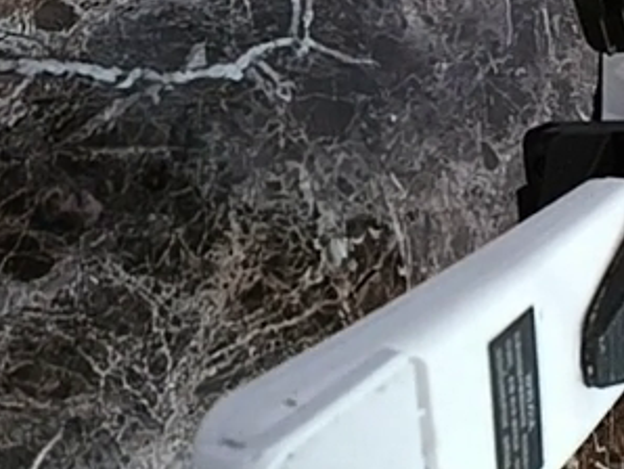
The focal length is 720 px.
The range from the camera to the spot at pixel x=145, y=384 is 22.6 cm.
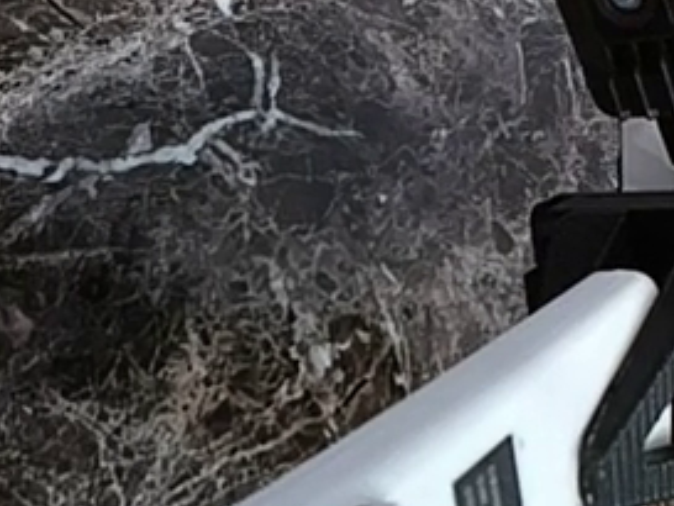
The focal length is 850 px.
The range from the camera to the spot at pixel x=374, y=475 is 11.2 cm.
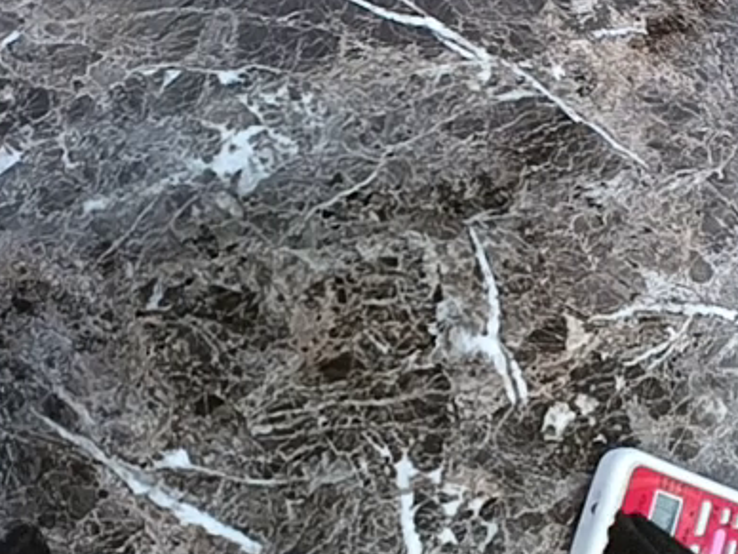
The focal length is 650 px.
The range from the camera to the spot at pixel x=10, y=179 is 21.0 cm.
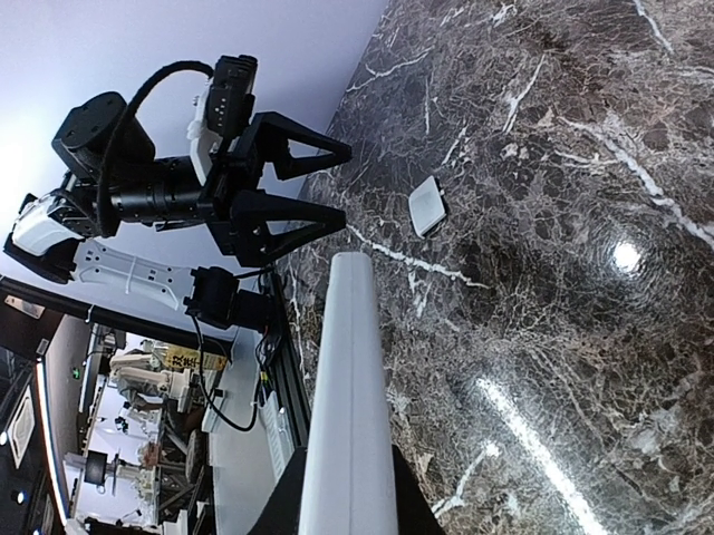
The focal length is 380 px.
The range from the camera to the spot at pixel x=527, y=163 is 22.7 cm.
